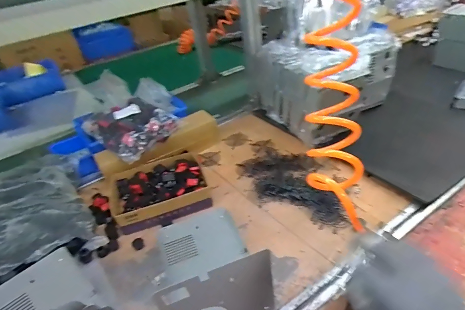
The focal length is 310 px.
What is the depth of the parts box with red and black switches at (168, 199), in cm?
74.6
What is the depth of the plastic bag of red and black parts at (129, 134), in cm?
82.6
